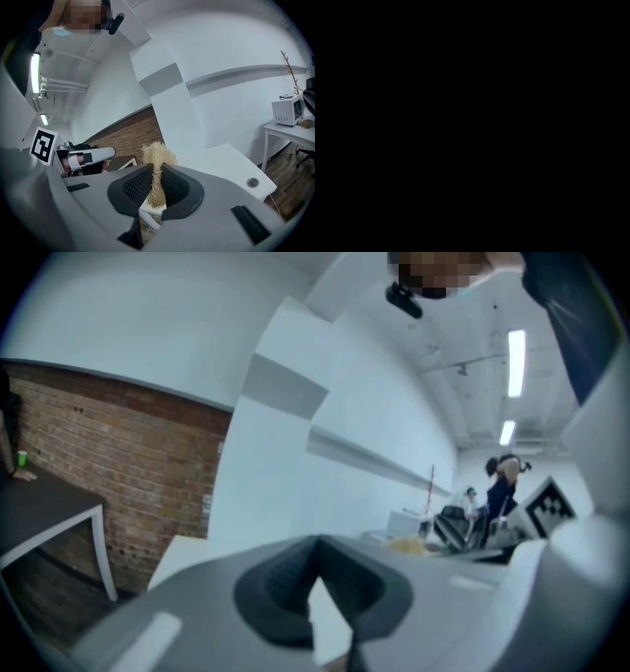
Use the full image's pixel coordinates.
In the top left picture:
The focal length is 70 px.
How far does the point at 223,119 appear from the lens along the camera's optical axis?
2.272ft

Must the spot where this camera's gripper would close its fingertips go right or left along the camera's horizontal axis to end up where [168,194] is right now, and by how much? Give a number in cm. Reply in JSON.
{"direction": "right", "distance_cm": 2.2}

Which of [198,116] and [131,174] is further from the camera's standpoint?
[198,116]

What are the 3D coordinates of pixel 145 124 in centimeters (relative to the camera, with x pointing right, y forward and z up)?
(-17.8, 108.8, 3.1)

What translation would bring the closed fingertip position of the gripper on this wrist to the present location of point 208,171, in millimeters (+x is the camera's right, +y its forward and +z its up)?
(331, 277, -234)

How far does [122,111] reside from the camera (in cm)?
105.3

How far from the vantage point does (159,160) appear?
105 millimetres

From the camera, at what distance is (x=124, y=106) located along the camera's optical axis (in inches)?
40.28

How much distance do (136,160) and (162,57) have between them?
151.7 cm

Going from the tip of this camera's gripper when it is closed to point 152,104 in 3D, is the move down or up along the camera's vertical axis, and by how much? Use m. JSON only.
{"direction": "up", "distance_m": 0.299}

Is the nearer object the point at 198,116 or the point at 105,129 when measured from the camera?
the point at 198,116

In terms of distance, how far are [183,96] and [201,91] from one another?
11.74 inches

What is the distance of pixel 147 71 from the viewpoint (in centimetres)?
61.4

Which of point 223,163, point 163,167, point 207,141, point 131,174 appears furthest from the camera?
point 207,141

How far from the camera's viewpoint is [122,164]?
1.00m

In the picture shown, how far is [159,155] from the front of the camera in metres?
0.11

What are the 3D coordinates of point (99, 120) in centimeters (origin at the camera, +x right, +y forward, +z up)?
(-122.3, 133.1, 13.7)

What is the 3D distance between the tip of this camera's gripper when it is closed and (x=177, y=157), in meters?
0.70

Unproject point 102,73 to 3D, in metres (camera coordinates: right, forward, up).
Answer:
(-1.184, 1.169, 1.151)

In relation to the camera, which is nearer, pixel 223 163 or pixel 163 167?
pixel 163 167

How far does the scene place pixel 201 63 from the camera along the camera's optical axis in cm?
56.6

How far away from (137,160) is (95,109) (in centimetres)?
141.4

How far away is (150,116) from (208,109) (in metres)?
0.74

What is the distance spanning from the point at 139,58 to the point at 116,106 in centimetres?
76.9

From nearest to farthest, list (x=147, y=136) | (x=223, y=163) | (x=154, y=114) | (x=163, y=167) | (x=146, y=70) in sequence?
1. (x=163, y=167)
2. (x=223, y=163)
3. (x=146, y=70)
4. (x=154, y=114)
5. (x=147, y=136)

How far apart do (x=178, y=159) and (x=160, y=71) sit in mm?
833

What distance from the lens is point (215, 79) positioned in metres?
0.66
